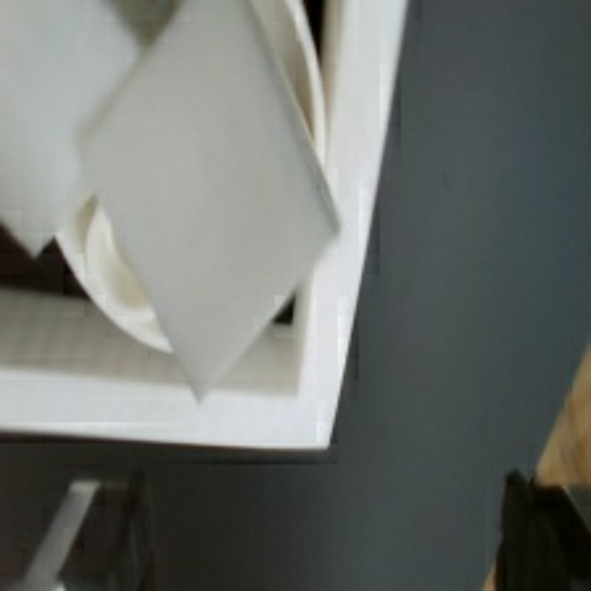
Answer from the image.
camera range to pixel <412, 162>: 18.7 cm
camera range to pixel <199, 220>: 8.3 cm
camera range to pixel <399, 431>: 24.6 cm
camera range to pixel <265, 135>: 8.0 cm
